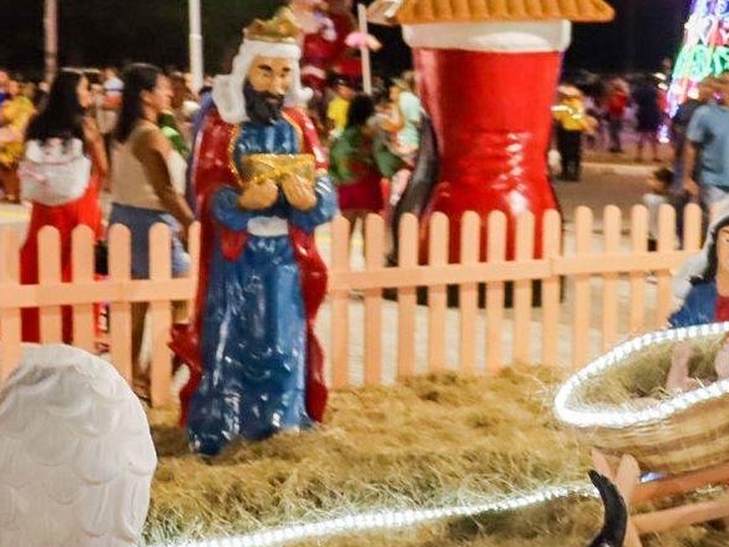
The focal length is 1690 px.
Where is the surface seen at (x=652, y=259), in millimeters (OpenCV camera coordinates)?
(1720, -83, 10023)

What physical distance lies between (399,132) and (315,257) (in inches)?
246

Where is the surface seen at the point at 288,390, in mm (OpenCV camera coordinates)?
(-339, 527, 7663)

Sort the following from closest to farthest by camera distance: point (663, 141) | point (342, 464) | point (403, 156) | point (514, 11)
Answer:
point (342, 464) < point (514, 11) < point (403, 156) < point (663, 141)

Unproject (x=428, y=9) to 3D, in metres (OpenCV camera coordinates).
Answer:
(0.43, -1.77, 11.32)

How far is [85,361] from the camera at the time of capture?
3.31 metres

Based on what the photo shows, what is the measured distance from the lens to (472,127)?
11493mm

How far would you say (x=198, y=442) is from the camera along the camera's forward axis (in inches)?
299

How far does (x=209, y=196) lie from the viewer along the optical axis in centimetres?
754

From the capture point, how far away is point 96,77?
2487 cm

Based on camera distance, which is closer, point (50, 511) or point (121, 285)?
point (50, 511)

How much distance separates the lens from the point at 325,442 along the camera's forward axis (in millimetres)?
7636

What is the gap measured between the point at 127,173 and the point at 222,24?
102 feet

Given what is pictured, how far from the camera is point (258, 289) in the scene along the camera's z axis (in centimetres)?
754

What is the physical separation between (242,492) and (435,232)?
271 centimetres

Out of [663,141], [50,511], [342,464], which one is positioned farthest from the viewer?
[663,141]

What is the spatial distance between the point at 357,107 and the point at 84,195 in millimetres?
5153

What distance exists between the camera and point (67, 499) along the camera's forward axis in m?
3.26

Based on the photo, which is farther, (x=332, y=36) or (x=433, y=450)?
(x=332, y=36)

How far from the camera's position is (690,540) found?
6.15m

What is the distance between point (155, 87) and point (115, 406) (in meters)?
5.64

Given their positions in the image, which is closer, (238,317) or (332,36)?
(238,317)

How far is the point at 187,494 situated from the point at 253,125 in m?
1.63
